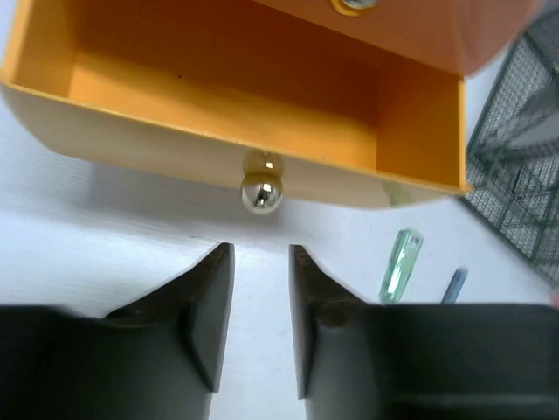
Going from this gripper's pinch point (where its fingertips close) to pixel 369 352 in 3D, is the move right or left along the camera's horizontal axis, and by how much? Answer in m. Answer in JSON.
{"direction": "right", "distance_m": 0.016}

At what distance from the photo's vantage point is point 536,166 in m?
0.493

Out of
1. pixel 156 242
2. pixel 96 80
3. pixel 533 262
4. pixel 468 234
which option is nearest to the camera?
pixel 96 80

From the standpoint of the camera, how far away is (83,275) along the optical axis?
267mm

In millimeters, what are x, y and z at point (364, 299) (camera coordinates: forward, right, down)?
(365, 98, 92)

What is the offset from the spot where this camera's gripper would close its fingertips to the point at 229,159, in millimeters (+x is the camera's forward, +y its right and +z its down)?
(13, -15, -42)

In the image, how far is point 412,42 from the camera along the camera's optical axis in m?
0.166

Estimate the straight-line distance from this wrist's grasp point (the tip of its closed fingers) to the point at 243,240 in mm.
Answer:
171

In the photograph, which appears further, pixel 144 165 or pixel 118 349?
pixel 144 165

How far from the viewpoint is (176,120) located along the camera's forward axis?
0.205 metres

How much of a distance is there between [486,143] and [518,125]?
3.9cm

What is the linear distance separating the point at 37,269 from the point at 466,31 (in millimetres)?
312

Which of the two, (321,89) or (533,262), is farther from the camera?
(533,262)

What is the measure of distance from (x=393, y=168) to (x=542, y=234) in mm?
393

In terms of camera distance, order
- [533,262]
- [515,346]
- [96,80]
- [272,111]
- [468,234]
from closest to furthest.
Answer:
[515,346] → [96,80] → [272,111] → [468,234] → [533,262]

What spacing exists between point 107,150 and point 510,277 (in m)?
0.508

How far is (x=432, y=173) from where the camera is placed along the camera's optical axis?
0.210 meters

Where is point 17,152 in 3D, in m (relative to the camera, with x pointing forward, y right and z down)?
(0.257, -0.194, -0.046)

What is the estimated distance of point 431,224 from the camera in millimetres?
411

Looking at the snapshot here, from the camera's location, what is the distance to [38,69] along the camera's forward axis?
13.8 centimetres

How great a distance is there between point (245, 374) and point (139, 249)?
0.146 m

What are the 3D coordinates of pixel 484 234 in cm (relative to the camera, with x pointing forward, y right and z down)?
(44.4, 27.6, 2.8)

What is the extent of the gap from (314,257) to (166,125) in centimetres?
24.4

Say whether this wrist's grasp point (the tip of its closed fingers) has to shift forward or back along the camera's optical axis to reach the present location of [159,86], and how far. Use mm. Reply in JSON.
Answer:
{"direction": "forward", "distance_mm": 52}

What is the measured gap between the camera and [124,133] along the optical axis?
5.52 inches

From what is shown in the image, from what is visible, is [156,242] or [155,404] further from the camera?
[156,242]

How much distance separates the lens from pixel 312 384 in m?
0.061
